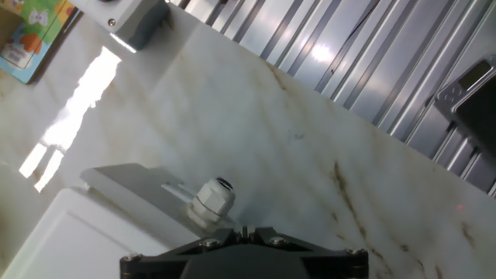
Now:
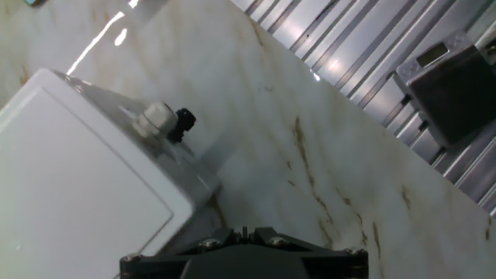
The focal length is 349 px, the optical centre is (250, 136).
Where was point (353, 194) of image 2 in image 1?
[410, 239]
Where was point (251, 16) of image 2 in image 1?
[267, 60]
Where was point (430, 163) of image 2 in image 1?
[487, 191]
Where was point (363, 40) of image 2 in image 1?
[394, 68]
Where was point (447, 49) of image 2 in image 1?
[490, 67]
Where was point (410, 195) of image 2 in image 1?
[472, 231]
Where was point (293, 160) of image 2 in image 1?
[338, 211]
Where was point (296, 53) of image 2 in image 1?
[323, 92]
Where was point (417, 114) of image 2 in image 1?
[466, 141]
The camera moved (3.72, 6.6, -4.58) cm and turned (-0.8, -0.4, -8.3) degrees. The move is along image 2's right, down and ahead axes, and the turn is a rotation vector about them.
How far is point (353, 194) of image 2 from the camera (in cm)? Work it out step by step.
In image 1: (410, 239)
Lens distortion: small
Without the rotation = (410, 239) rotated by (0.8, 0.4, 8.3) degrees = (396, 256)
Disparity in y = 256 - 194 = 62 px
Pixels from centre = 256 - 136 = 120 px
Depth = (focal length * move down - pixels from centre * move ahead) / disparity = (349 * 6.6 - 120 * (-4.58)) / 62 = (2303.4 - (-549.6)) / 62 = 2853 / 62 = 46.0 cm
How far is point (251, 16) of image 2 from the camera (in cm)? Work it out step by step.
In image 1: (267, 60)
Lens distortion: small
Without the rotation = (267, 60) rotated by (0.8, 0.4, 8.3) degrees = (281, 58)
Disparity in y = 58 - 16 = 42 px
Pixels from centre = 58 - 136 = -78 px
Depth = (focal length * move down - pixels from centre * move ahead) / disparity = (349 * 6.6 - (-78) * (-4.58)) / 42 = (2303.4 - 357.24) / 42 = 1946.16 / 42 = 46.3 cm
